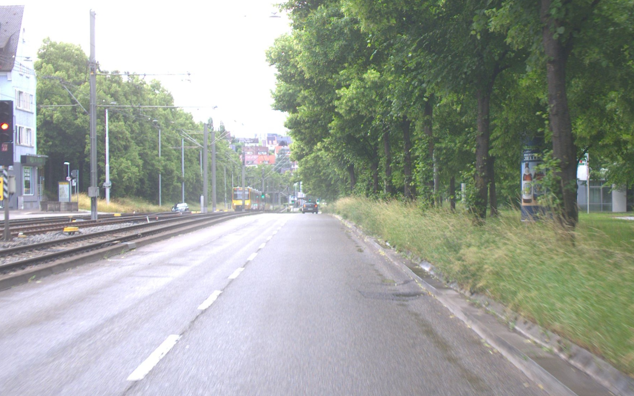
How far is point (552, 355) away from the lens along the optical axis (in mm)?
10702

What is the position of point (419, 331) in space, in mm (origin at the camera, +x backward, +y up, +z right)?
(-13756, -1500, 1160)

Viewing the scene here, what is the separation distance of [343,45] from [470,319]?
15.2 meters

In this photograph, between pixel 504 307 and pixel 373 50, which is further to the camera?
pixel 373 50

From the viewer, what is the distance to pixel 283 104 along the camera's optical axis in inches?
2245

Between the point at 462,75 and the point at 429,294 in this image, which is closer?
the point at 429,294

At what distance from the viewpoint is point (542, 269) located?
42.7 feet

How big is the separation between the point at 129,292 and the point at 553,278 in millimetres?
7649

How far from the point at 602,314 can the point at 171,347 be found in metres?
4.27

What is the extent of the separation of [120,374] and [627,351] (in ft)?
13.7

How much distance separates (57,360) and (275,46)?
35.8m

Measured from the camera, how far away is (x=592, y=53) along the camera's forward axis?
794 inches

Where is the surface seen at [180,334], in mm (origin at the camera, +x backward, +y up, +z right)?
(-13084, -1459, -1472)

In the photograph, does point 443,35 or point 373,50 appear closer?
point 443,35

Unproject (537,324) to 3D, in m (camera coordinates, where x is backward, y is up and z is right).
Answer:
(-12.20, -1.27, 2.21)

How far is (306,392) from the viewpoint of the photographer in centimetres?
946

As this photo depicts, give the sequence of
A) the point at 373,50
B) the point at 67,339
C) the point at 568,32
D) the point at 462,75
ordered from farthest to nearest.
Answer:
the point at 373,50 > the point at 462,75 > the point at 568,32 > the point at 67,339

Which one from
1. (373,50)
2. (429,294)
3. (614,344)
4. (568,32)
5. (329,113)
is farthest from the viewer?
(329,113)

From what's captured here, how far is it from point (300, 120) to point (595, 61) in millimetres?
45373

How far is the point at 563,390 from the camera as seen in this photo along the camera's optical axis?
29.8ft

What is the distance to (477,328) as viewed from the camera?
45.0 ft

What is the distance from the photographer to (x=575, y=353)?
32.5 ft

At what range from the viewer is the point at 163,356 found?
1129 centimetres
